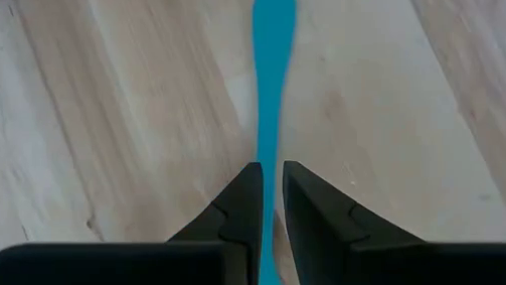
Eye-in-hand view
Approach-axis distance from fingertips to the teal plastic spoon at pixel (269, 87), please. 1.7 in
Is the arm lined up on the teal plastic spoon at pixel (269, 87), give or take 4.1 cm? yes
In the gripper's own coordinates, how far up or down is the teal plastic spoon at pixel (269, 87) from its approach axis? 0.8 in up
